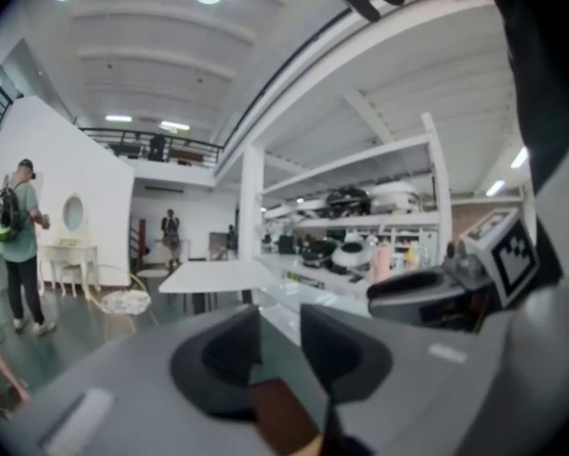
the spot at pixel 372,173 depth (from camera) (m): 1.1
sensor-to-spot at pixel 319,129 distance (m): 2.1
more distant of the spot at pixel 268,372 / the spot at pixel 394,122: spot at pixel 394,122
